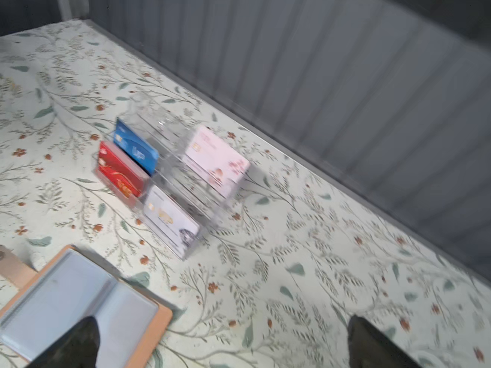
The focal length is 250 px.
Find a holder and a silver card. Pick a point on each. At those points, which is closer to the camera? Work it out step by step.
Holder: at (65, 302), depth ≈ 26.9 cm
Silver card: at (169, 217), depth ≈ 34.0 cm
Compare the depths: 26.9 < 34.0
Closer to the camera: holder
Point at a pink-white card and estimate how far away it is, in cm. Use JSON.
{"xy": [217, 161], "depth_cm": 33.7}
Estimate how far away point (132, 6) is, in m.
0.590
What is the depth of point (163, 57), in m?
0.626
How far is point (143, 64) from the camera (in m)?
0.590
